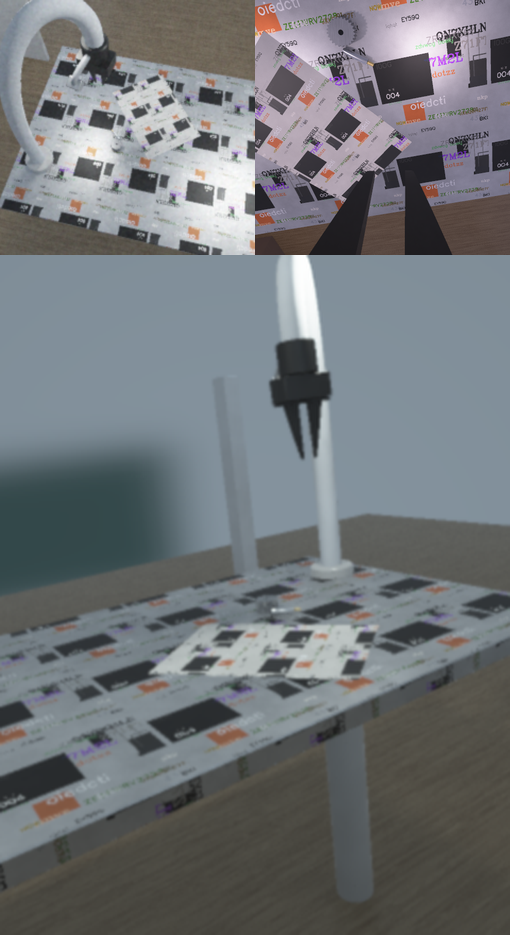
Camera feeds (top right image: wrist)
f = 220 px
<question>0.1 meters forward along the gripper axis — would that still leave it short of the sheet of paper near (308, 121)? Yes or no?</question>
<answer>Yes.</answer>
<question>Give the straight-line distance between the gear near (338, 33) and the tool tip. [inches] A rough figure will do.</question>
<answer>10</answer>
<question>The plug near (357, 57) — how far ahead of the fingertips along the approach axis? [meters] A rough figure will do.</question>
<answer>0.25</answer>
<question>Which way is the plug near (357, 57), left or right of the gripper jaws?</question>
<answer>left</answer>
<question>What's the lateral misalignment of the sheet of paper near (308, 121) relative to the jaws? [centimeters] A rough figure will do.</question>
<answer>left by 16</answer>
